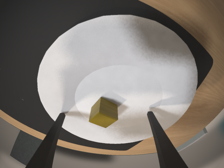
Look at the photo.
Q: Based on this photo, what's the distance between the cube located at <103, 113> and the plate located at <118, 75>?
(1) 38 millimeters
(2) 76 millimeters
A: 1
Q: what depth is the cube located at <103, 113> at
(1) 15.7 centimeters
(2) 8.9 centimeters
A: 2
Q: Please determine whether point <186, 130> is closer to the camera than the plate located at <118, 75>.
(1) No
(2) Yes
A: 1
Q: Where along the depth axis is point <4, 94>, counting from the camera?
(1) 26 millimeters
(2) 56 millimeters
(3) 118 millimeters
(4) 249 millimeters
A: 3
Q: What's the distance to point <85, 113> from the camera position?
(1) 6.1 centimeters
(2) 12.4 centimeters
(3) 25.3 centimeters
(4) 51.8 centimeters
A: 2
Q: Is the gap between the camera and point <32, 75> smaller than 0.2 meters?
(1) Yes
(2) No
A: 1
